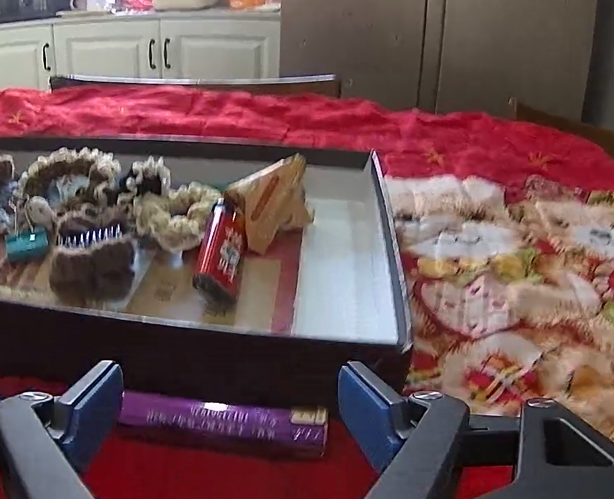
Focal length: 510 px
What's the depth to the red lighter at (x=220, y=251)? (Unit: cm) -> About 26.6 cm.
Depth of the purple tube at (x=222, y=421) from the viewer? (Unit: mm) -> About 186 mm.
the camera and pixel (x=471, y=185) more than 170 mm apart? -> Yes.
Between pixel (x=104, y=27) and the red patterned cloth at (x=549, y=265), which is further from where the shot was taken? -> Pixel (x=104, y=27).
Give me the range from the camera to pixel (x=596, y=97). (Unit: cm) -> About 135.9 cm.
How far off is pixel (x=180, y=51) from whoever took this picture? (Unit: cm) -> About 172.9 cm.
